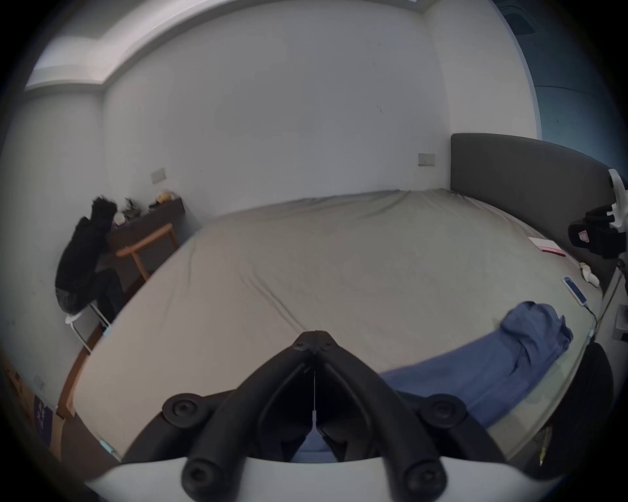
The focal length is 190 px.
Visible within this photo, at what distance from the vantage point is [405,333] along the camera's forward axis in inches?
12.29

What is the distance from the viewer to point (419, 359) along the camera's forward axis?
0.844 feet

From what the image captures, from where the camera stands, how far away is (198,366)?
0.29m

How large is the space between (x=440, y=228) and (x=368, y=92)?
1093 mm

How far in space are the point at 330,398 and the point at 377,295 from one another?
37.4 cm

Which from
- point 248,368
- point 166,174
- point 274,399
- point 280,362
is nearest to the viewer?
point 274,399

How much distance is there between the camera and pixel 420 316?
0.34 metres

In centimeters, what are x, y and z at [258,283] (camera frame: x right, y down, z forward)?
(-16.1, 9.3, 51.7)

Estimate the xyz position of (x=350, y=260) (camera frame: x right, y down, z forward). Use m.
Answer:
(0.112, 0.029, 0.564)

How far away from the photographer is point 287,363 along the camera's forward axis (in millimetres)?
75

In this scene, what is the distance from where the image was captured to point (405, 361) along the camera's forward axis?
262 mm

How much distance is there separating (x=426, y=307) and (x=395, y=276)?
5.11 inches

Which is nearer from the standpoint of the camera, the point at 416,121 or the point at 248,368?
the point at 248,368

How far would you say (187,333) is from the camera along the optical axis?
0.36 metres

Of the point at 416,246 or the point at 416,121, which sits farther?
the point at 416,121

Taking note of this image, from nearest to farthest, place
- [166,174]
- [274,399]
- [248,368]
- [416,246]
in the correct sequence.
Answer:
[274,399]
[248,368]
[416,246]
[166,174]

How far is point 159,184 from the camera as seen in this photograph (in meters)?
1.15

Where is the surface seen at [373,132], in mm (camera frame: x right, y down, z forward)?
(423, -856, 1118)

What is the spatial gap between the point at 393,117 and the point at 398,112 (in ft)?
0.22

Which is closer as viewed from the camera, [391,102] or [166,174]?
[391,102]

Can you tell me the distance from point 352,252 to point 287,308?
0.29 metres

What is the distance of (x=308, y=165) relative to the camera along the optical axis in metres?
1.22

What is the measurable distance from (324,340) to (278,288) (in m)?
0.41
